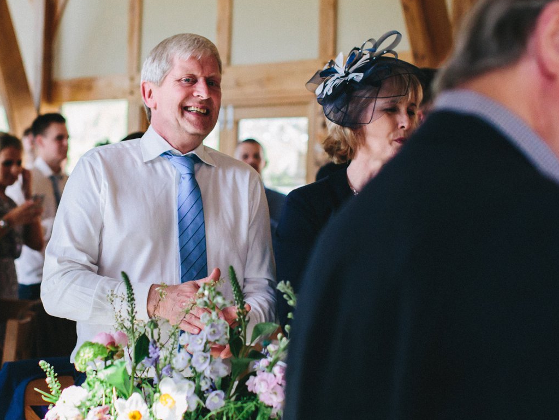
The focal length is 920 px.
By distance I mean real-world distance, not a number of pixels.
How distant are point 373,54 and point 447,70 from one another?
4.48 feet

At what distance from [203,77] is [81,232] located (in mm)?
531

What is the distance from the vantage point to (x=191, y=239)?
2.48 m

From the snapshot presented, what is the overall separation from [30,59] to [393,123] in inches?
318

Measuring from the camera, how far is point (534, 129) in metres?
0.99

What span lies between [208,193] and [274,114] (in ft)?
19.0

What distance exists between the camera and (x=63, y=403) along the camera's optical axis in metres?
1.48

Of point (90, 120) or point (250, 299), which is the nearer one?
point (250, 299)

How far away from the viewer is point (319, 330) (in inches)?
38.2

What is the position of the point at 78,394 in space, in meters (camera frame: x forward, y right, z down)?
(1.48, -0.33, 0.30)

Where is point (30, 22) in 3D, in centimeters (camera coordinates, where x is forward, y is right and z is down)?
(986, -272, -205)

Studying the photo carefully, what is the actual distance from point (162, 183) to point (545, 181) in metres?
1.68

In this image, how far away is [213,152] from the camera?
267cm

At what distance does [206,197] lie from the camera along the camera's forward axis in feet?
8.37

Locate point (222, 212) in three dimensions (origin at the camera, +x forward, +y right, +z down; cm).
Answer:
(256, -16, 1)

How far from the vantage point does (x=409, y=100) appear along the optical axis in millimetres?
2421

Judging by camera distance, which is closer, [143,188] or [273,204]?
[143,188]

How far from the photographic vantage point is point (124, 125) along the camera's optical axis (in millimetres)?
9238

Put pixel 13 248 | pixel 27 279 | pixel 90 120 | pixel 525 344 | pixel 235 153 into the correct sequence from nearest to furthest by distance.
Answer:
pixel 525 344, pixel 13 248, pixel 27 279, pixel 235 153, pixel 90 120

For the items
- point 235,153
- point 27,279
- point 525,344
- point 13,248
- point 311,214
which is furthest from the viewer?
point 235,153

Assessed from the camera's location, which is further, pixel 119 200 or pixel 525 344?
pixel 119 200

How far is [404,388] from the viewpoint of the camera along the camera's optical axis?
911 mm

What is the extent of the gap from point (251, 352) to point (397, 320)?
2.09 feet
